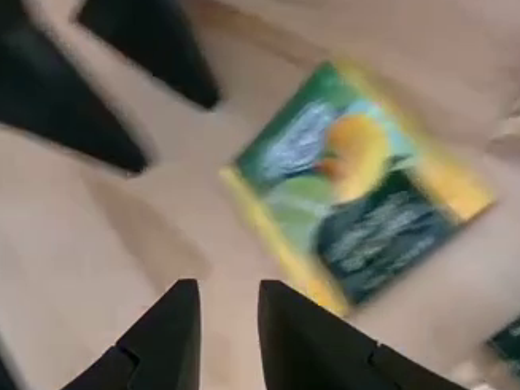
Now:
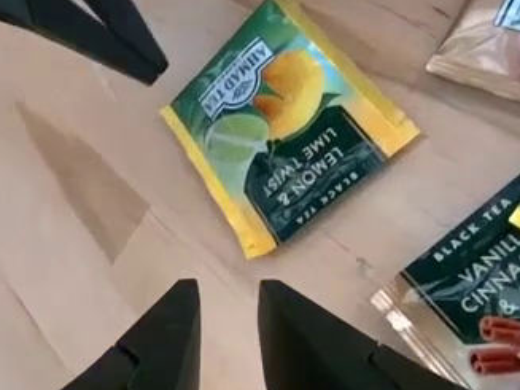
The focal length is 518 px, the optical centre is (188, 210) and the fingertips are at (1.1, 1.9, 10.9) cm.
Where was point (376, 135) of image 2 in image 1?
[449, 199]
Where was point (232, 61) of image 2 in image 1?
[296, 122]
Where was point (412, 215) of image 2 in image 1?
[494, 284]
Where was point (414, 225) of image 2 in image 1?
[497, 293]
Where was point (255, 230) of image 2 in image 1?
[326, 291]
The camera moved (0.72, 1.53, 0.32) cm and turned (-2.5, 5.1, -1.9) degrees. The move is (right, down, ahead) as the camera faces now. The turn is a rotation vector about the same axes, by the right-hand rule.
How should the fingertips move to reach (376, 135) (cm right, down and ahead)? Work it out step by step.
Match in image 1: (449, 199)
Lens distortion: small
Corrected for the turn = (449, 199) rotated by (2.5, -5.1, 1.9) degrees = (394, 185)
Disparity in y = 185 - 135 = 50 px
Pixels from centre = 185 - 210 = -25 px
Depth = (focal length × move down - pixels from centre × move ahead) / disparity = (518 × 1.53 - (-25) × 0.32) / 50 = (792.54 - (-8)) / 50 = 800.54 / 50 = 16.0 cm
Right of the camera = (x - centre x) × depth / focal length = (376 - 188) × 16.0 / 518 = 5.8 cm
Down from the camera = (y - centre y) × depth / focal length = (135 - 210) × 16.0 / 518 = -2.3 cm
Offset = (right, down, depth) - fingertips = (5.8, -2.3, 16.0) - (1.1, 1.9, 10.9) = (4.7, -4.2, 5.1) cm
Between the fingers? no
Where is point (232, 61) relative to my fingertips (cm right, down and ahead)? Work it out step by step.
Match in image 1: (296, 122)
Lens distortion: small
Corrected for the turn = (296, 122) rotated by (2.5, -5.1, 1.9) degrees = (253, 103)
Disparity in y = 103 - 61 = 42 px
Pixels from centre = 103 - 210 = -107 px
Depth = (focal length × move down - pixels from centre × move ahead) / disparity = (518 × 1.53 - (-107) × 0.32) / 42 = (792.54 - (-34.24)) / 42 = 826.78 / 42 = 19.7 cm
Right of the camera = (x - centre x) × depth / focal length = (232 - 188) × 19.7 / 518 = 1.7 cm
Down from the camera = (y - centre y) × depth / focal length = (61 - 210) × 19.7 / 518 = -5.7 cm
Offset = (right, down, depth) - fingertips = (1.7, -5.7, 19.7) - (1.1, 1.9, 10.9) = (0.6, -7.6, 8.8) cm
Between the fingers? no
